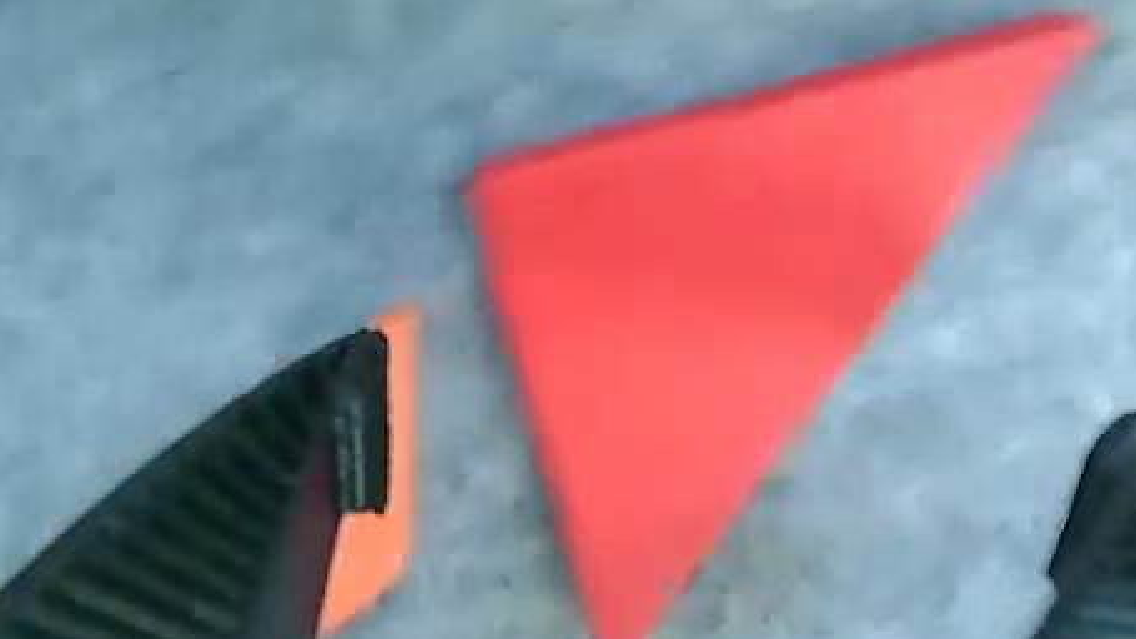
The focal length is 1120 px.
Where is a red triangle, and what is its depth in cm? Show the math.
Position in the image: (692, 265)
Edges: (575, 140), (854, 351)
Size in pixels = sqrt((854 - 575)^2 + (351 - 140)^2) = 350 px
Real size: about 4.3 cm
Depth = focal length * real size / size in pixels = 1120 * 4.3 / 350 = 13.8 cm
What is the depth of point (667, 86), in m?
0.131
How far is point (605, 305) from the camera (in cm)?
13.5
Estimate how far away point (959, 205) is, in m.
0.132
